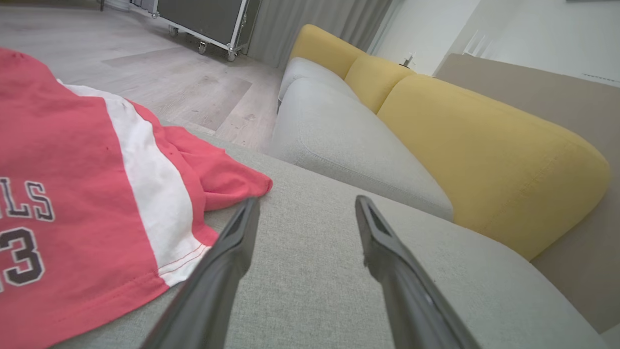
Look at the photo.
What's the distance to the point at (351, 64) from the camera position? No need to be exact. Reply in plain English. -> Measured from the camera, the point at (351, 64) is 260 centimetres away.
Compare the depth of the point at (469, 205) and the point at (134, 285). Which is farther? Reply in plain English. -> Measured from the camera, the farther of the point at (469, 205) and the point at (134, 285) is the point at (469, 205).
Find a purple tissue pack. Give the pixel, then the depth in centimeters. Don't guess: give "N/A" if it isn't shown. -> N/A
